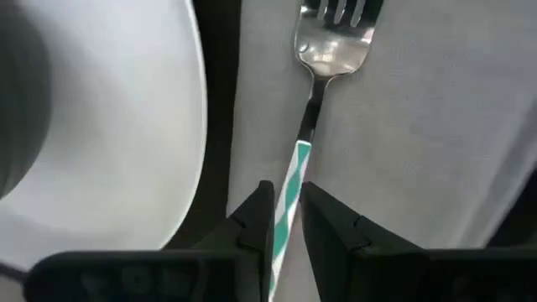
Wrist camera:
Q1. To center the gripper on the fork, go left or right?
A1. Right

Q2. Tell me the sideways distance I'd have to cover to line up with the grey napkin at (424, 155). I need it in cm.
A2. Right: 5.7 cm

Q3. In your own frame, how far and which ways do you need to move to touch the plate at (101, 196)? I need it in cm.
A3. Left: 11.7 cm, down: 3.3 cm and forward: 5.7 cm

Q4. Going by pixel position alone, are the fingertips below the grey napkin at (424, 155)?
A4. Yes

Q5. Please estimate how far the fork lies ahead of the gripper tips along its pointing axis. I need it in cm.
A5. Approx. 1.8 cm

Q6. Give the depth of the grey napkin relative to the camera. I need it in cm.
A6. Approx. 11.6 cm

